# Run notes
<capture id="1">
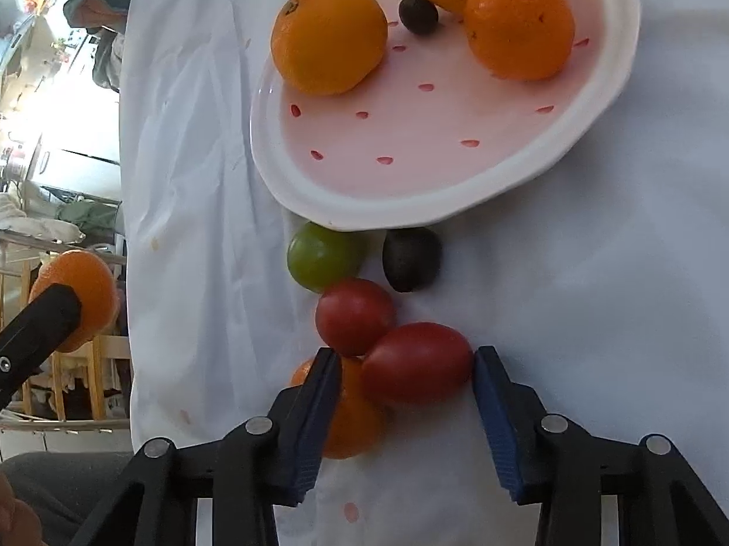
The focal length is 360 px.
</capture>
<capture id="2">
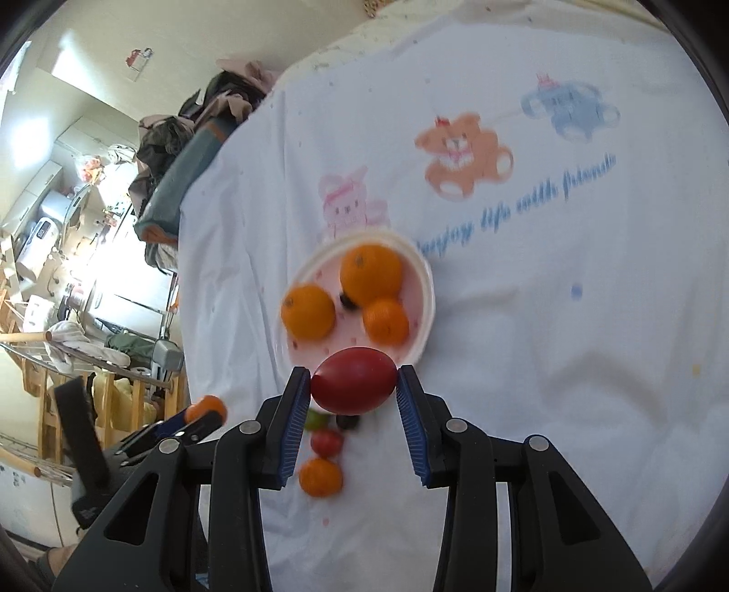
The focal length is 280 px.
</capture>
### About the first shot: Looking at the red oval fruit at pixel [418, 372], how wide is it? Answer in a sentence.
Width-wise, the red oval fruit at pixel [418, 372] comes in at 0.037 m.

